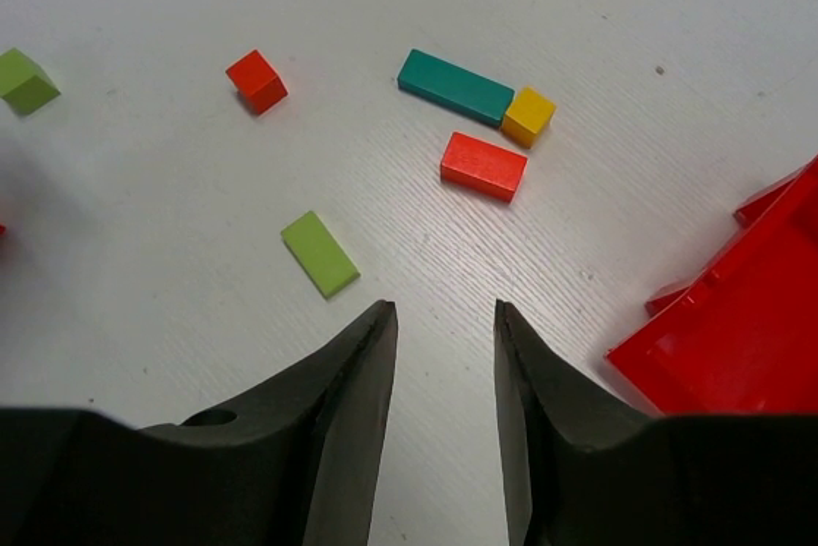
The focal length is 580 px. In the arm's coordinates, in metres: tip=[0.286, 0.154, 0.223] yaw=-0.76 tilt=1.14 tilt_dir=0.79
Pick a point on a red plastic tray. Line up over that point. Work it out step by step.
Red plastic tray: pixel (811, 315)
Where the gripper would land: (443, 362)
Gap right in the image: about 0.236 m
Gap up in the image: about 0.031 m
Image right, in the arm's axes = (cos(yaw), sin(yaw)) = (cos(-0.76), sin(-0.76)) = (0.725, -0.689)
Image up, in the arm's axes = (-sin(yaw), cos(yaw)) = (0.689, 0.725)
Move = gap right * image right + gap up * image up = 0.236 * (0.725, -0.689) + 0.031 * (0.689, 0.725) = (0.192, -0.140) m
New position = tip + move = (0.286, 0.154) + (0.192, -0.140) = (0.478, 0.014) m
Length of the move = sqrt(0.192^2 + (-0.140)^2) = 0.238 m
Lined up to begin with (within 0.02 m)? 0.238 >= 0.02, so no
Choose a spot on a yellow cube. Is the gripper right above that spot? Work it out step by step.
Yellow cube: pixel (528, 117)
Where the gripper would land: (443, 362)
Gap right in the image: about 0.051 m
Gap up in the image: about 0.152 m
Image right, in the arm's axes = (cos(yaw), sin(yaw)) = (cos(-0.76), sin(-0.76)) = (0.725, -0.689)
Image up, in the arm's axes = (-sin(yaw), cos(yaw)) = (0.689, 0.725)
Move = gap right * image right + gap up * image up = 0.051 * (0.725, -0.689) + 0.152 * (0.689, 0.725) = (0.142, 0.075) m
New position = tip + move = (0.286, 0.154) + (0.142, 0.075) = (0.428, 0.229) m
Length of the move = sqrt(0.142^2 + 0.075^2) = 0.161 m
Lined up (within 0.02 m)? 0.161 >= 0.02, so no
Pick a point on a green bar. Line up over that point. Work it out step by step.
Green bar: pixel (430, 78)
Where the gripper would land: (443, 362)
Gap right in the image: about -0.012 m
Gap up in the image: about 0.185 m
Image right, in the arm's axes = (cos(yaw), sin(yaw)) = (cos(-0.76), sin(-0.76)) = (0.725, -0.689)
Image up, in the arm's axes = (-sin(yaw), cos(yaw)) = (0.689, 0.725)
Move = gap right * image right + gap up * image up = -0.012 * (0.725, -0.689) + 0.185 * (0.689, 0.725) = (0.119, 0.142) m
New position = tip + move = (0.286, 0.154) + (0.119, 0.142) = (0.405, 0.296) m
Length of the move = sqrt(0.119^2 + 0.142^2) = 0.185 m
Lined up to begin with (within 0.02 m)? 0.185 >= 0.02, so no
